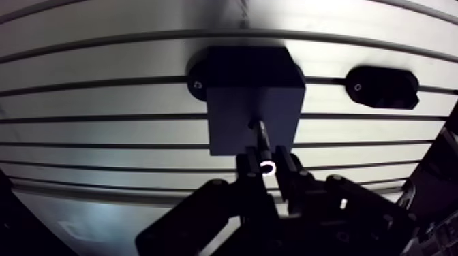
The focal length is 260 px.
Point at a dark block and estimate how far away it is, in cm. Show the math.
Position in the image: (252, 102)
Endpoints: (203, 100), (303, 100)
Apparent size = 303 - 203 = 100 px
Actual size ≈ 7.7 cm
Distance = focal length * actual size / apparent size = 260 * 7.7 / 100 = 20.0 cm
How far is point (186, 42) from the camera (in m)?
0.235
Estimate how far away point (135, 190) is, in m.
0.409
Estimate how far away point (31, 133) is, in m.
0.317
